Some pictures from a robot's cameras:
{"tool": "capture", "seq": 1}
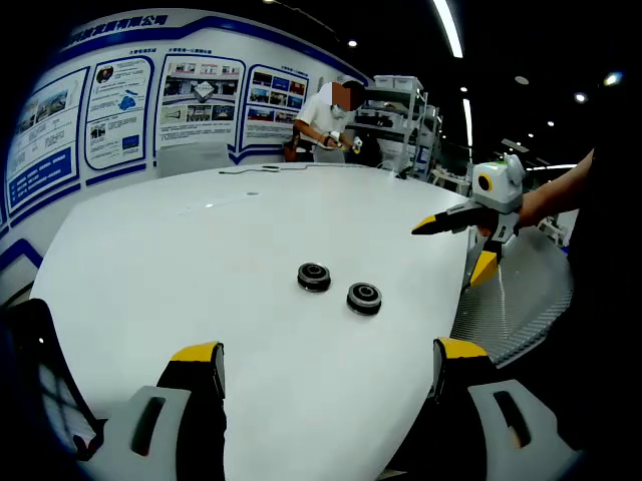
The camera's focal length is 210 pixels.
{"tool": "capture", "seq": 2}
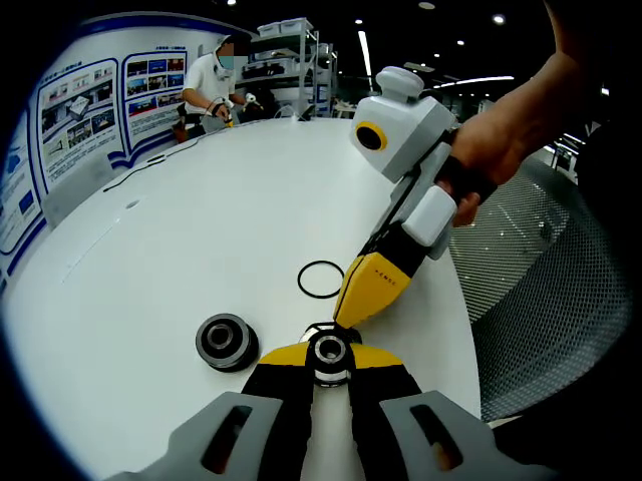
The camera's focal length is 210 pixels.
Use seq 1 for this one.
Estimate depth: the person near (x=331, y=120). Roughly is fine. 159 centimetres
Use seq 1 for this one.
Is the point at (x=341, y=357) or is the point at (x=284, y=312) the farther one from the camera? the point at (x=284, y=312)
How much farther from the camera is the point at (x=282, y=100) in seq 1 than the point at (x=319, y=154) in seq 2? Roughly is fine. 173 centimetres
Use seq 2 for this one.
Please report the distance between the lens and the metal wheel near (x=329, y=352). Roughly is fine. 12 centimetres
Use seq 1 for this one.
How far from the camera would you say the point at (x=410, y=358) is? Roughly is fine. 19 centimetres
